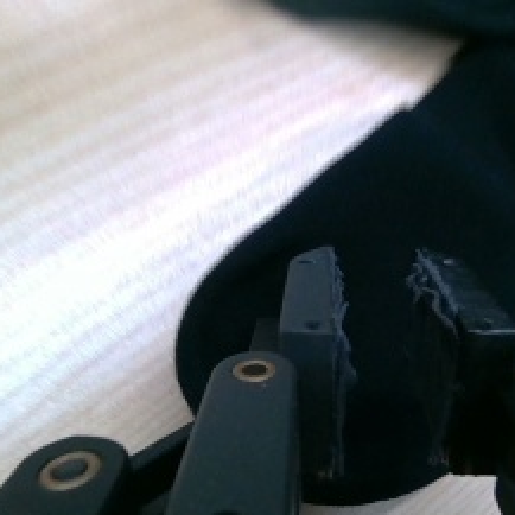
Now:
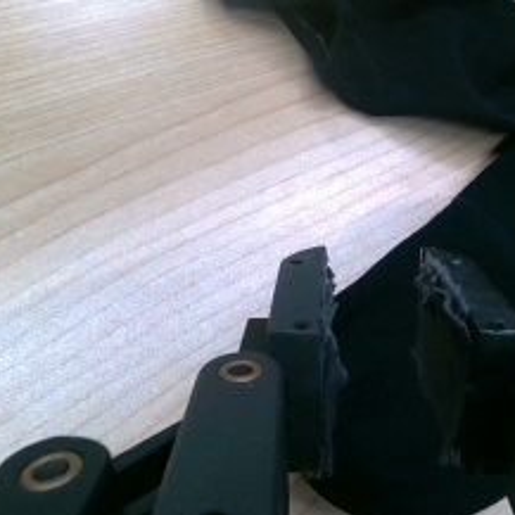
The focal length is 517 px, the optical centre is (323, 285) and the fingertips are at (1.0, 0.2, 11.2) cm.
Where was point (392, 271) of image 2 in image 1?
[351, 200]
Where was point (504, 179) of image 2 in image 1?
[466, 92]
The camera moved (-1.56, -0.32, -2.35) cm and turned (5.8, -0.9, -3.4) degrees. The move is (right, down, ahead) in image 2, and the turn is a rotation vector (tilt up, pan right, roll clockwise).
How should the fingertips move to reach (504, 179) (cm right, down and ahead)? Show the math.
In image 1: (466, 92)
Lens distortion: small
With the camera's turn undone = (466, 92) rotated by (-5.8, 0.9, 3.4) degrees = (480, 158)
Parallax in x = 480 - 504 = -24 px
Pixels from centre = 480 - 323 = 157 px
Depth = (focal length * move right - pixels from centre * move ahead) / parallax = (517 * (-1.56) - 157 * (-2.35)) / (-24) = (-806.52 - (-368.95)) / (-24) = -437.57 / (-24) = 18.2 cm
Right of the camera = (x - centre x) * depth / focal length = (504 - 323) * 18.2 / 517 = 6.4 cm
Down from the camera = (y - centre y) * depth / focal length = (179 - 285) * 18.2 / 517 = -3.7 cm
From the fingertips = (right, down, depth) - fingertips = (6.4, -3.7, 18.2) - (1.0, 0.2, 11.2) = (5.4, -3.9, 7.0) cm
Is that point where the fingertips would close? no
